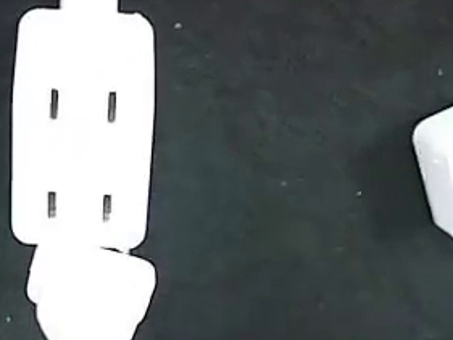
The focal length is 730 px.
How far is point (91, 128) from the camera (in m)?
0.15
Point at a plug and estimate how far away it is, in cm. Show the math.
Pixel: (86, 53)
Edges: (13, 106), (153, 115)
Span in pixels = √((153 − 13)² + (115 − 106)²) = 140 px
Physical span ≈ 2.9 cm
Distance = focal length × physical span ÷ span in pixels = 730 × 2.9 ÷ 140 = 15.1 cm
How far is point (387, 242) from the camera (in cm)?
18.9
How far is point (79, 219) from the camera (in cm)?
15.2
